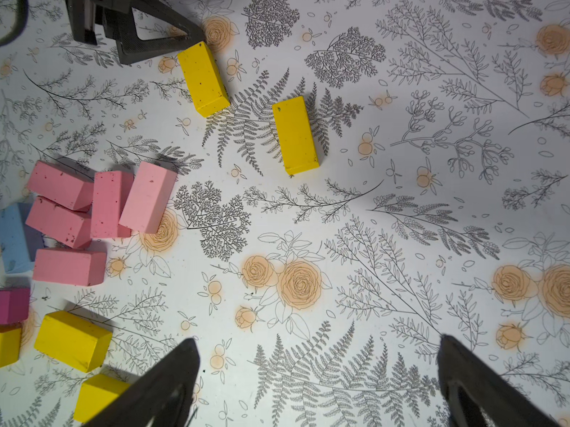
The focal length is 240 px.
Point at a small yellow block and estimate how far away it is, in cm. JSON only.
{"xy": [76, 342], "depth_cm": 22.2}
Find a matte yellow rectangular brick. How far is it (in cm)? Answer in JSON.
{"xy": [102, 388], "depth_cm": 21.5}
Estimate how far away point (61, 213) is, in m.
0.24
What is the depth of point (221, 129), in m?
0.24
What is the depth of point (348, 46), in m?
0.24
